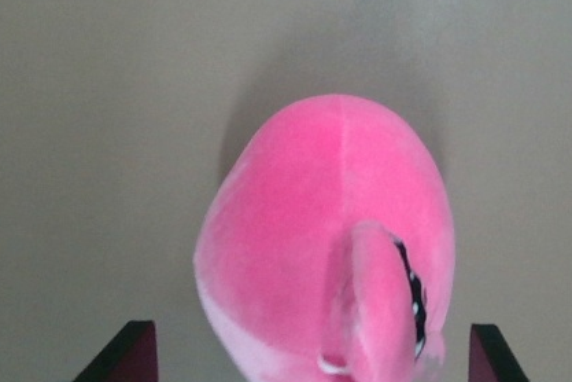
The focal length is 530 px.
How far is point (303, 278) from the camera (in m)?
0.227
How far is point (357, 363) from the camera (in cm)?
20.1
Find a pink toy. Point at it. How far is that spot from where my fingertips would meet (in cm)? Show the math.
Where the fingertips would meet: pixel (315, 357), depth ≈ 16.4 cm
Pink toy: pixel (324, 253), depth ≈ 22.5 cm
Ahead = object depth − fingertip depth = 22.5 − 16.4 = 6.1 cm
Right of the fingertips ≈ 0.0 cm
Down from the fingertips ≈ -2.1 cm
Straight-line distance = √(ahead² + right² + down²) = √(6.1² + 0.0² + (-2.1)²) = 6.5 cm
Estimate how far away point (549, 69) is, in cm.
36.8
